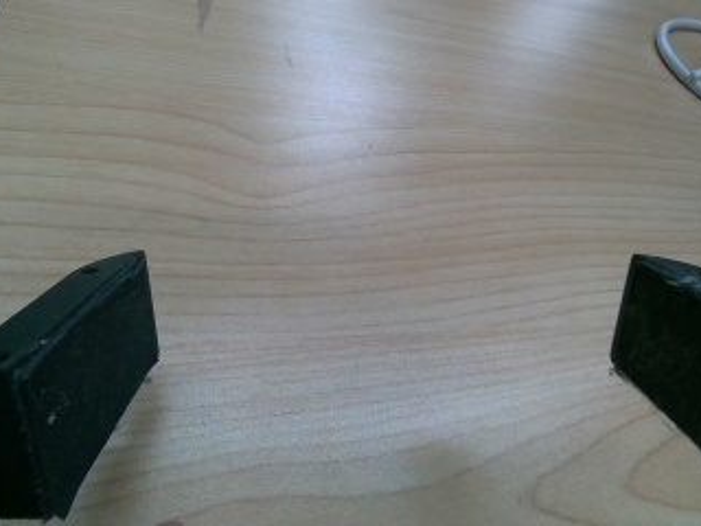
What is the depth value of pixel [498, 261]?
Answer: Around 6.1 inches.
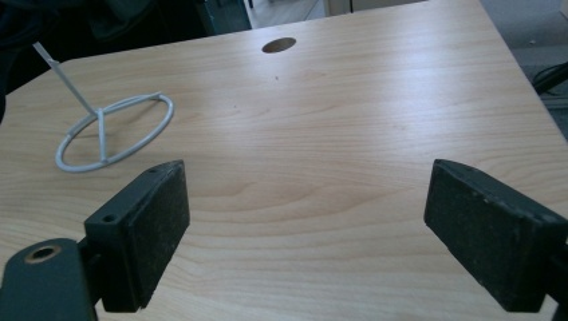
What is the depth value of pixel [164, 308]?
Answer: Around 6.4 inches.
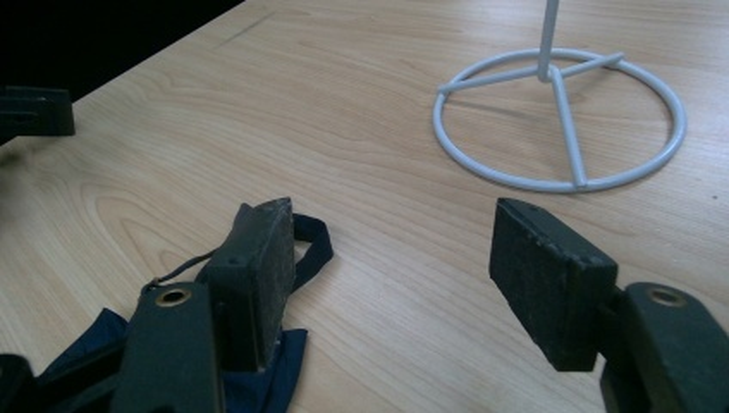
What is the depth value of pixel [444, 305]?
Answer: Around 6.4 inches.
